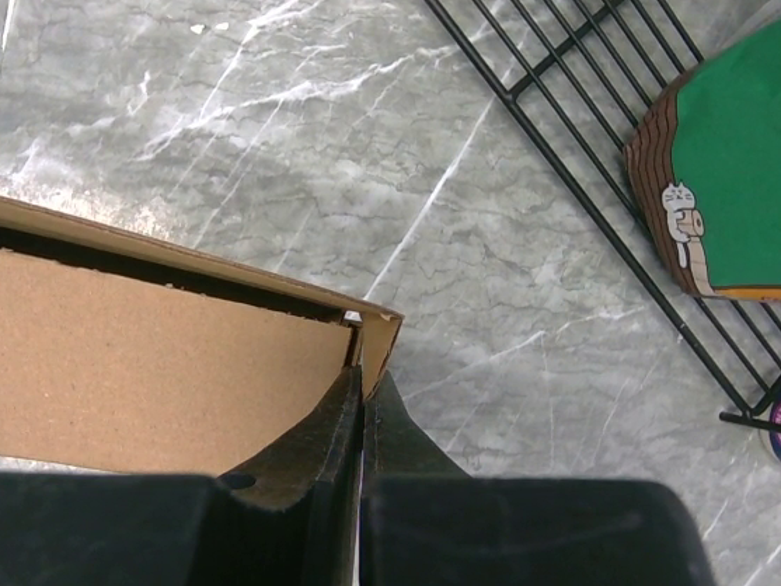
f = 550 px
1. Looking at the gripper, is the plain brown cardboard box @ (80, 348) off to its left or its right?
left
